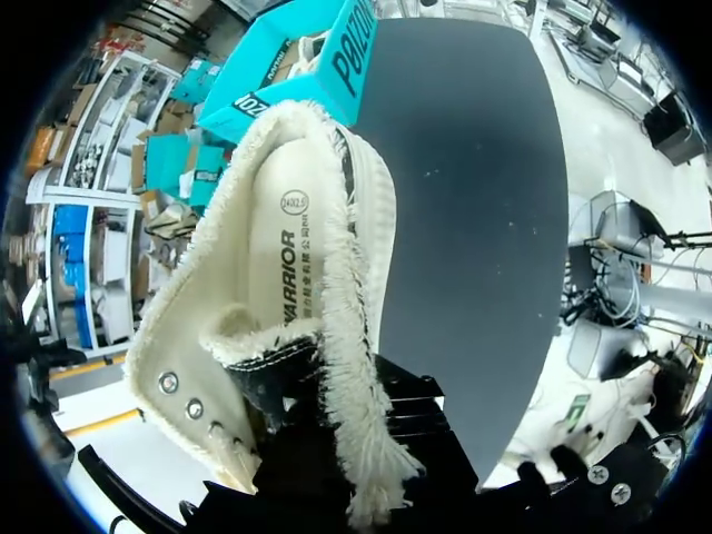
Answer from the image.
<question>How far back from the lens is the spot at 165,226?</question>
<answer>118.5 centimeters</answer>
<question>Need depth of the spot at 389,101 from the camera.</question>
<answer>34.3 centimeters</answer>
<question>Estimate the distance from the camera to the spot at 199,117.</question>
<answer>30.3 centimeters</answer>
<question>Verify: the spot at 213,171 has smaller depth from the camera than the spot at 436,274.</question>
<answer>No</answer>
